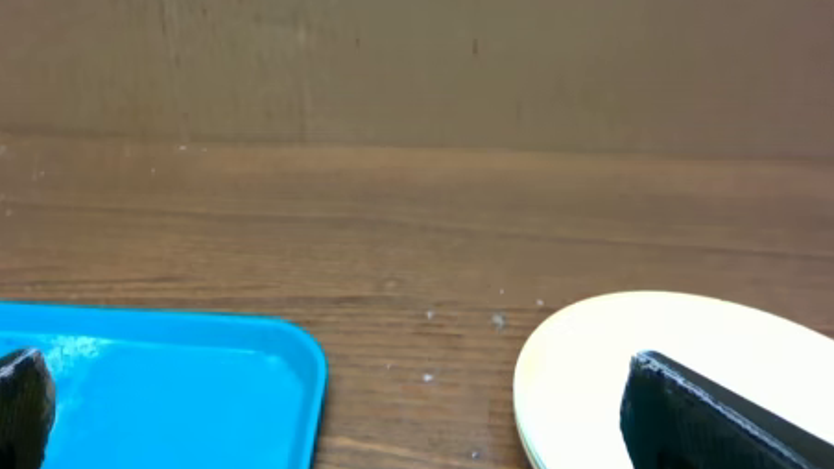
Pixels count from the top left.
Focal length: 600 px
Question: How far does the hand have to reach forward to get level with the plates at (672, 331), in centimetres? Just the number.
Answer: 19.5

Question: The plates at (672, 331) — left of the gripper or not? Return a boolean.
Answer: false

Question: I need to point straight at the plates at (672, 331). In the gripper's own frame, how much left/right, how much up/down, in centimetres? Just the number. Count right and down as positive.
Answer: 19.0, 15.5

